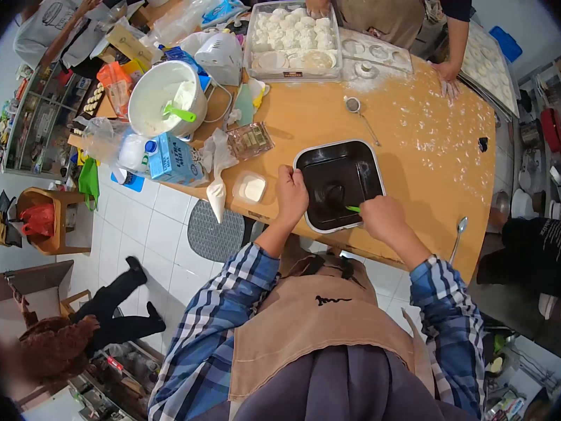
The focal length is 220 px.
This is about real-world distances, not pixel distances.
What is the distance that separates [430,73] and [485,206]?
0.489 m

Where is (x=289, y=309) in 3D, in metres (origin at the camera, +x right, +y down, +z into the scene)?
(0.011, 0.125, 0.254)

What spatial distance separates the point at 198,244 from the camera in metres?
0.865

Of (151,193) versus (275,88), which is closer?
(275,88)

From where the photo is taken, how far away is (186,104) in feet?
1.557

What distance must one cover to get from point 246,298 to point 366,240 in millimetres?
357

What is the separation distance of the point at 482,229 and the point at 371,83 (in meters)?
0.598

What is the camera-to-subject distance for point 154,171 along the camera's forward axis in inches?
15.55

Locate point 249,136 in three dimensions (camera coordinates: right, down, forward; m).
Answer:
(-0.083, -0.196, 0.543)

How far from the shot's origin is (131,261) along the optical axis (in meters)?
1.325

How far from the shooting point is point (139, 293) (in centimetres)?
132.9

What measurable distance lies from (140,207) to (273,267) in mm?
1437

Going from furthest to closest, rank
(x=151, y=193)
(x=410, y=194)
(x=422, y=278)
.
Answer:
1. (x=151, y=193)
2. (x=410, y=194)
3. (x=422, y=278)

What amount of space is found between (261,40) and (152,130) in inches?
17.02

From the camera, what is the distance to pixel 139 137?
0.386 meters

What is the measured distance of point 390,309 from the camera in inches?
44.85

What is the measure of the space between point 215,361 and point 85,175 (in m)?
2.022

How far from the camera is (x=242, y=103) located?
1.804 ft

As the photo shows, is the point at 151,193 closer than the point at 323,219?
No

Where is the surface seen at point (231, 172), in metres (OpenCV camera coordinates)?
(-0.129, -0.101, 0.556)

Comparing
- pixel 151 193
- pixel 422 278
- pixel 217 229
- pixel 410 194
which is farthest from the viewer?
pixel 151 193

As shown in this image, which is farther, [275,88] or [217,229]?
[217,229]

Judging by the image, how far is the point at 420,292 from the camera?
277mm
